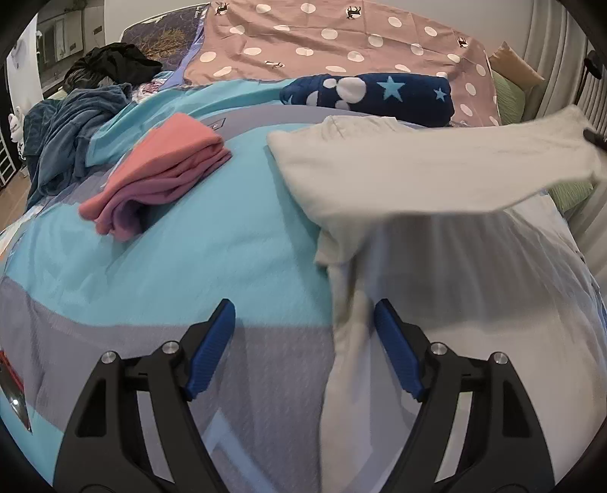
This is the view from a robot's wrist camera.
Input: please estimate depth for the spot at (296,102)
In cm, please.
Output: 43.3 centimeters.
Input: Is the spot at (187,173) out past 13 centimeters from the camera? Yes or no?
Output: Yes.
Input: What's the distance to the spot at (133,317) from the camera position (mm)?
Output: 142 millimeters.
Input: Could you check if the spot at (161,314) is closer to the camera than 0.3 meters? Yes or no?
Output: Yes.
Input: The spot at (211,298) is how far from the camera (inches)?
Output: 5.6 inches.
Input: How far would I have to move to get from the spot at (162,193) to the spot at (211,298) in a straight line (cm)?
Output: 16.1 centimeters.
